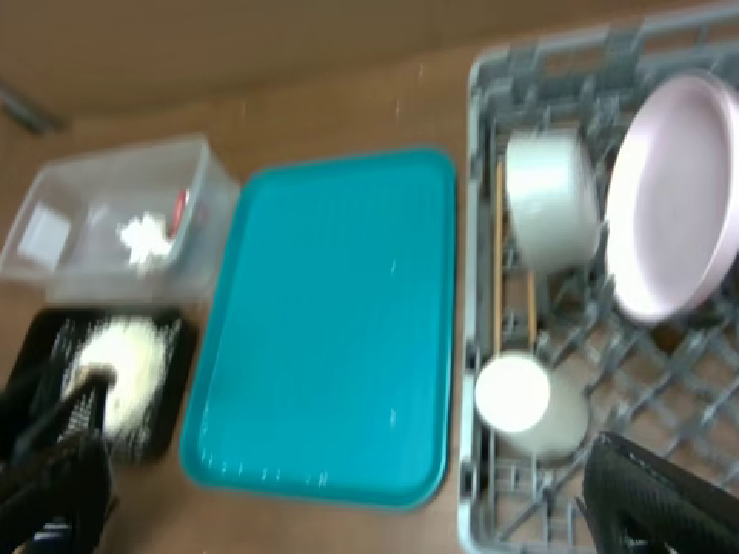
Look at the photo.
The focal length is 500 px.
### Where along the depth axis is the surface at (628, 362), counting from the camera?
The range from the camera to the surface at (628, 362) is 0.45 m.

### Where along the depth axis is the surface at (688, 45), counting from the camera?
The range from the camera to the surface at (688, 45) is 0.50 m.

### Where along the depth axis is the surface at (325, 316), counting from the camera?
The range from the camera to the surface at (325, 316) is 0.58 m.

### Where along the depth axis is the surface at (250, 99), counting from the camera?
The range from the camera to the surface at (250, 99) is 0.81 m.

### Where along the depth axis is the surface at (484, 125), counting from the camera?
The range from the camera to the surface at (484, 125) is 0.54 m.

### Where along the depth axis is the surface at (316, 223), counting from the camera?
The range from the camera to the surface at (316, 223) is 0.64 m.

